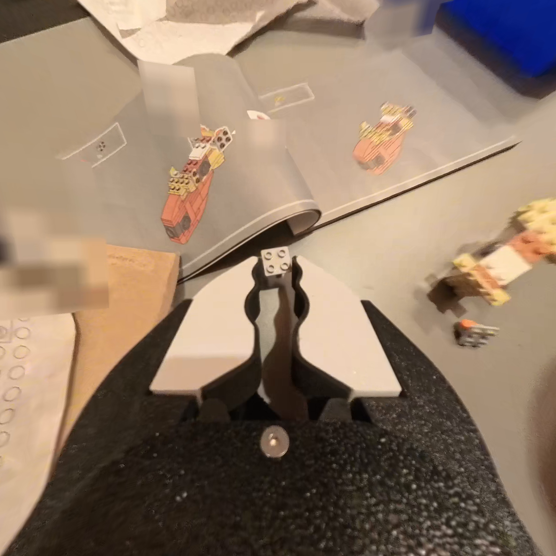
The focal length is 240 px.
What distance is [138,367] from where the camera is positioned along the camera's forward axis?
0.068 m

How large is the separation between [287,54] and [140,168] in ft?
0.554

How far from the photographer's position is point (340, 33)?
222 mm

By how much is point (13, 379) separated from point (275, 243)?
149 mm

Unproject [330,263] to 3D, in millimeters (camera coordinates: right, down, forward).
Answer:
(36, -10, 163)

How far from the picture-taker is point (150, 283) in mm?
150

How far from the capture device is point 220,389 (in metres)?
0.065

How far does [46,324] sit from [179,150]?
0.408 feet

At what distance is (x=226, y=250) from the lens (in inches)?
5.62

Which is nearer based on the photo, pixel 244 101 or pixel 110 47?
pixel 244 101

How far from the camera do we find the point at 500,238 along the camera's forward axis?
169mm

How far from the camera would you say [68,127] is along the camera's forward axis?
18.9 centimetres

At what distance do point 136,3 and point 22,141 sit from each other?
144 mm

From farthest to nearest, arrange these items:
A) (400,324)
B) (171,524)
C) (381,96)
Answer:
(381,96), (400,324), (171,524)

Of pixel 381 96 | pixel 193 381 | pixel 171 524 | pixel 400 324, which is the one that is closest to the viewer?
pixel 171 524

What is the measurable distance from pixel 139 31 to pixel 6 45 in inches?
4.94

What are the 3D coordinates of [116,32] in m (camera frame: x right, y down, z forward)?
(-0.136, -0.208, 0.202)

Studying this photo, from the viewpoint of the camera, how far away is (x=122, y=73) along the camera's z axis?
20.6 centimetres

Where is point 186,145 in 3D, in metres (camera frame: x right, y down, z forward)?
(-0.057, -0.083, 0.150)

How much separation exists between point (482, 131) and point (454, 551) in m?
0.259

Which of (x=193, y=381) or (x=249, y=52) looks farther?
(x=249, y=52)

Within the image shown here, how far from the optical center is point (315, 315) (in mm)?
86

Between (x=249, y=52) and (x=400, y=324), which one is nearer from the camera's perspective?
(x=400, y=324)
